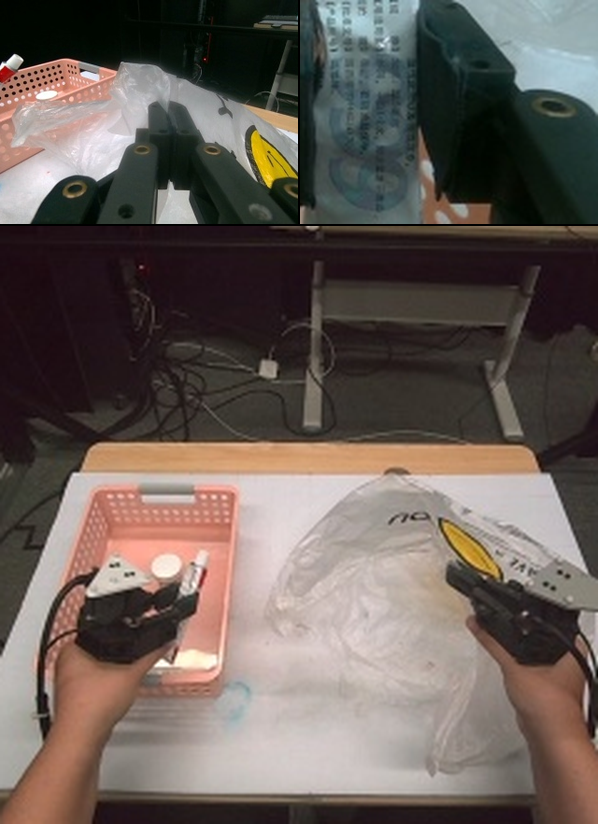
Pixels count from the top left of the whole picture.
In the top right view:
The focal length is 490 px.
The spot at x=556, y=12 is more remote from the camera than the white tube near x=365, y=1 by 208 millimeters.
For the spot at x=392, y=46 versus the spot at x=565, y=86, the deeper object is the spot at x=565, y=86.
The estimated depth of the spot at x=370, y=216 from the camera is 94 millimeters.
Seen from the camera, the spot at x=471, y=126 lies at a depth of 77 millimeters.
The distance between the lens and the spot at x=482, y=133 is 78 millimeters.
